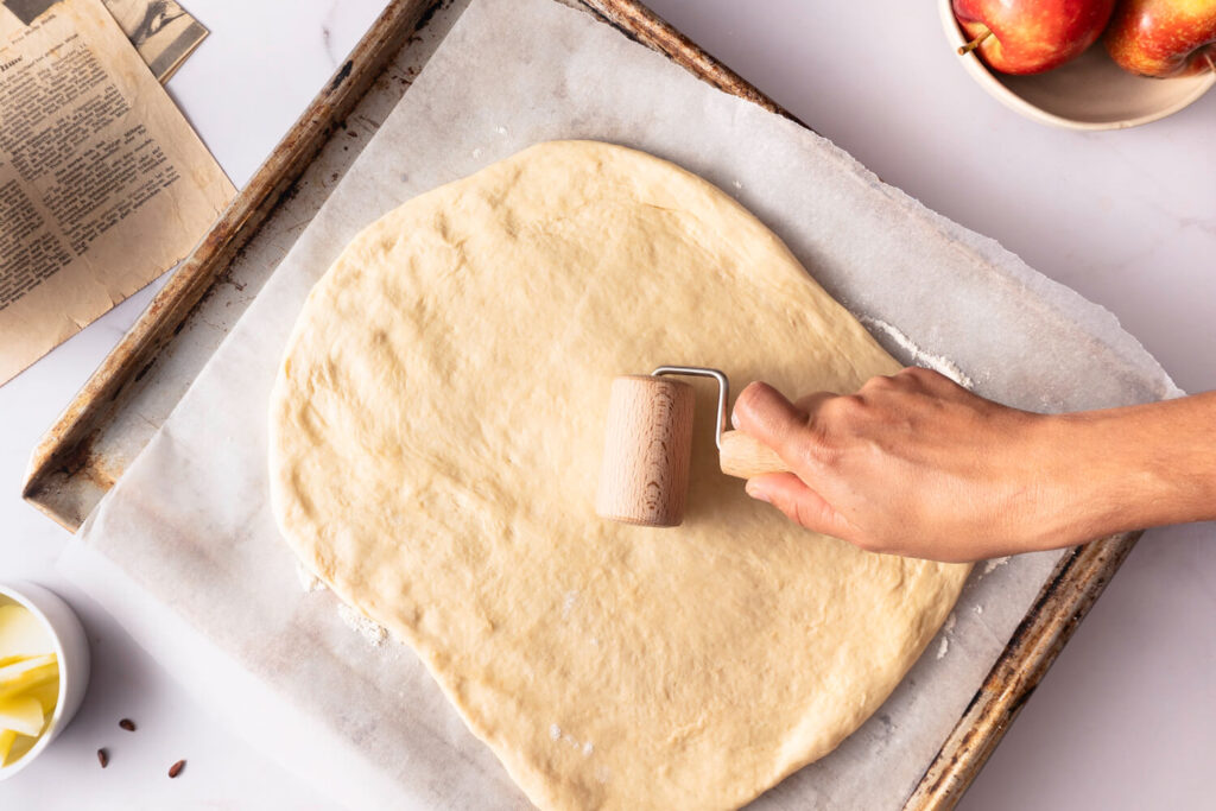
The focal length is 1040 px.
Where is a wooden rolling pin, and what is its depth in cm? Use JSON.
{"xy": [664, 449], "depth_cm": 44.2}
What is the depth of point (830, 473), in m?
0.42
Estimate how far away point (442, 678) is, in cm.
47.7
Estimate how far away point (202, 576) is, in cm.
49.0
